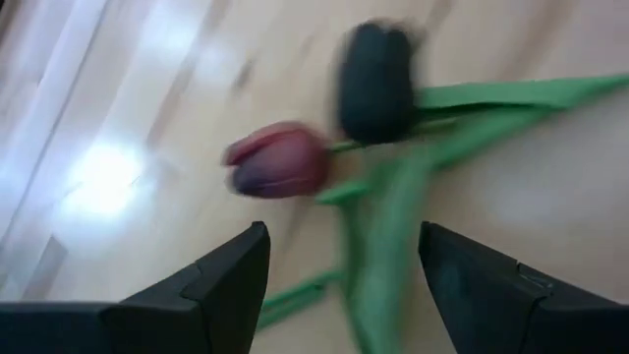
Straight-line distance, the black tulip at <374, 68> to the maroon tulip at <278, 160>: 5.1 cm.
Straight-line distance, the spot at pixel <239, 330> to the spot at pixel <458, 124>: 11.1 cm.
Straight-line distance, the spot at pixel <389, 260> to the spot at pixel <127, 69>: 21.1 cm.
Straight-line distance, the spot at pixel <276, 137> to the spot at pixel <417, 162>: 6.0 cm.
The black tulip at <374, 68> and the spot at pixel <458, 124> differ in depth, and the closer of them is the black tulip at <374, 68>.
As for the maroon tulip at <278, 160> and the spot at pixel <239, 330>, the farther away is the maroon tulip at <278, 160>.
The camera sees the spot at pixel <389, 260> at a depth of 13.3 cm.
